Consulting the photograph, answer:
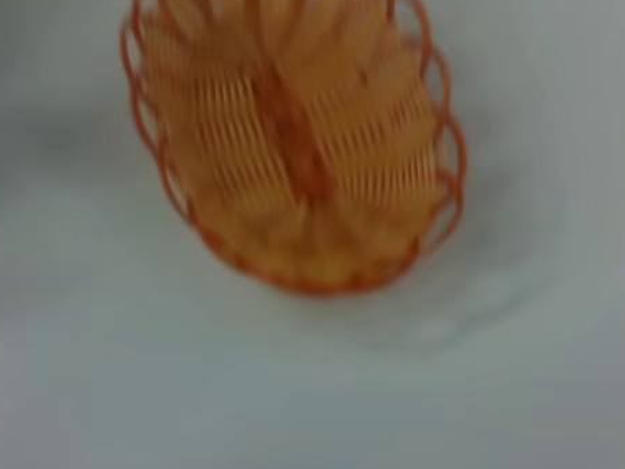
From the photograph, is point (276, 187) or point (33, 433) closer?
point (33, 433)

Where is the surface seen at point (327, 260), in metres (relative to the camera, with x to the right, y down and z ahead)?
(0.006, 0.011, 0.341)

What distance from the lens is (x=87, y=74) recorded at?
1.276 ft

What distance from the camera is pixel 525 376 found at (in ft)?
1.100

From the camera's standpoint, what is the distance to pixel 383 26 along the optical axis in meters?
0.373

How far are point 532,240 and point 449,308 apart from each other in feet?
0.157

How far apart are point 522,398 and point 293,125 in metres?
0.150

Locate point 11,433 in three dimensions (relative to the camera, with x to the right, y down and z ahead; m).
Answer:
(-0.118, 0.078, 0.322)

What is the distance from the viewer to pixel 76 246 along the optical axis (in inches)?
13.98

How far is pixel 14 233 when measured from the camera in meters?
0.357

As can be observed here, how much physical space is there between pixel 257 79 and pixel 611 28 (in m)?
0.168

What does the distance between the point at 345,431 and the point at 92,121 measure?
7.08 inches

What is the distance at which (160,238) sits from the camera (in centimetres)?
35.7

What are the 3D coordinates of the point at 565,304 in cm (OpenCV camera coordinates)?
(10.4, 2.9, 34.7)

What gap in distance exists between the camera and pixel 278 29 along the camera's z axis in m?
0.377

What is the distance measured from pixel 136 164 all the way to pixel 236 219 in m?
0.056

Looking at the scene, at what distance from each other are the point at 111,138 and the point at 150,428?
13.4 cm

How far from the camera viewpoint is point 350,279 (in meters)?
0.331

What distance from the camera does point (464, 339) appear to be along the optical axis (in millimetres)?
341

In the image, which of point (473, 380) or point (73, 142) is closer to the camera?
point (473, 380)
